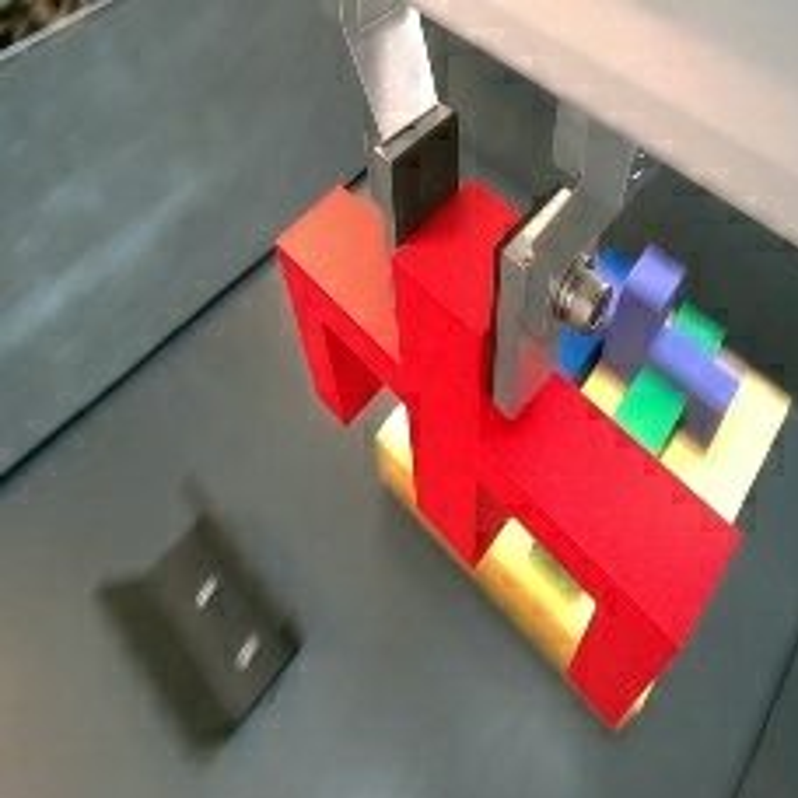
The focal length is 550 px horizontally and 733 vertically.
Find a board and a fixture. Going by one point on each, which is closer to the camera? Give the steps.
Board: pixel (551, 589), depth ≈ 36.5 cm
Fixture: pixel (211, 617), depth ≈ 40.3 cm
Depths: 36.5 < 40.3
Closer: board
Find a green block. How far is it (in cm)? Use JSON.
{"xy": [652, 411], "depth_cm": 39.1}
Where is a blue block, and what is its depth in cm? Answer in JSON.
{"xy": [656, 299], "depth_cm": 37.1}
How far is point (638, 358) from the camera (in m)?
0.405
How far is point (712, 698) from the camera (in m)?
0.391
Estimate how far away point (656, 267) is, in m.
0.384
